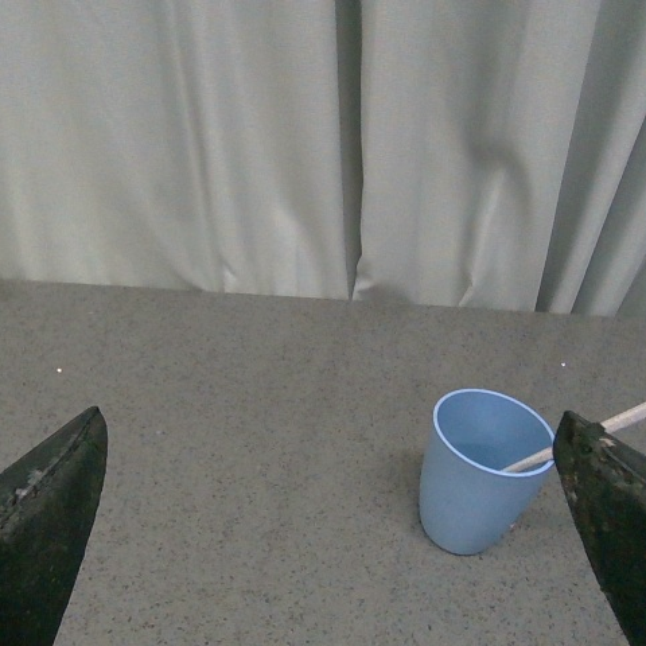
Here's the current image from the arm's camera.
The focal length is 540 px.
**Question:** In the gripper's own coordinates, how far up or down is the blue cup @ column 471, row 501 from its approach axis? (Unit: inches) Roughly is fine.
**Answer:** It's 8 inches down in the gripper's frame.

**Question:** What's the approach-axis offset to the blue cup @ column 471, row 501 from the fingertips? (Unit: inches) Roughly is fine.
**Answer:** I'd say 6 inches.

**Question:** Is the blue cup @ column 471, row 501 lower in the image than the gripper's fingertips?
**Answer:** Yes.

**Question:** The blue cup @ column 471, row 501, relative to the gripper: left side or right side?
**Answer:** My answer: right.

